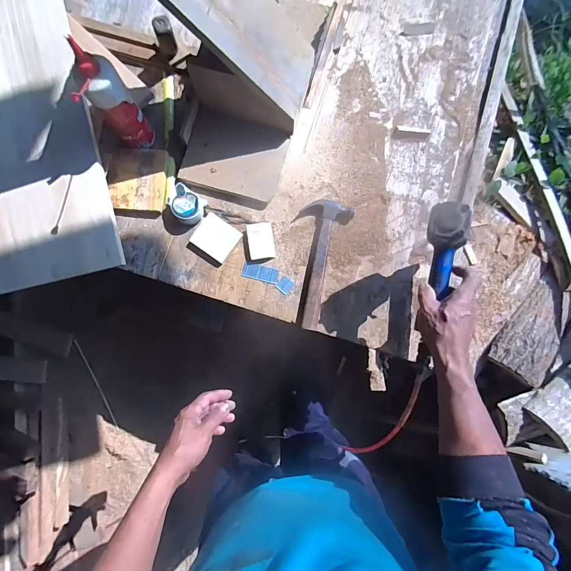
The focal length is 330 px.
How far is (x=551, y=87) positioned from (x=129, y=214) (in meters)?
1.415

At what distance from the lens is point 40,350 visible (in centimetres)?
106.3

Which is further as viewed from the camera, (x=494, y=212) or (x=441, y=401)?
(x=494, y=212)

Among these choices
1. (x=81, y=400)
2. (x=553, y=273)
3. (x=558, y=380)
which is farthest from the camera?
(x=81, y=400)

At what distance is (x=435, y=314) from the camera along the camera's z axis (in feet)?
1.472

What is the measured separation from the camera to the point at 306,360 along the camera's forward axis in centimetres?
123.4

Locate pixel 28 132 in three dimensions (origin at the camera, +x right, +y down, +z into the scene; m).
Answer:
(-0.481, -0.287, 0.619)

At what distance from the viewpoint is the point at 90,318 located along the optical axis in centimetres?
111.5

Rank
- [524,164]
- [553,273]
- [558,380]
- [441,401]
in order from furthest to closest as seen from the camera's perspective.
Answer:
[524,164] → [553,273] → [558,380] → [441,401]

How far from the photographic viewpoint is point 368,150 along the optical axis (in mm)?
697

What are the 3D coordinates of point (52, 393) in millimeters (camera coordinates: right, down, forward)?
(-761, 352, 1078)

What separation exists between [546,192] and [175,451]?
1.124 meters

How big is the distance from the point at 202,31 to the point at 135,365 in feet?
3.463

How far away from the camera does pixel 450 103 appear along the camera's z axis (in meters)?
0.715

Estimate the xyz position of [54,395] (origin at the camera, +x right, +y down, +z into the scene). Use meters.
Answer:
(-0.754, 0.358, 1.080)

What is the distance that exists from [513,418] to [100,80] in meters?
1.061

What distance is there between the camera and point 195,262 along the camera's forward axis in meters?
0.654

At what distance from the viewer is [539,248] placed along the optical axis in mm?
936

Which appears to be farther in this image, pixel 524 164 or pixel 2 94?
pixel 524 164

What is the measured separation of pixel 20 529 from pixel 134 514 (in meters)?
1.190

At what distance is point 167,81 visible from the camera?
708 mm

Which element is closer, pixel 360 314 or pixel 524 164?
pixel 360 314

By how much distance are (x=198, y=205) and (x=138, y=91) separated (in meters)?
0.258
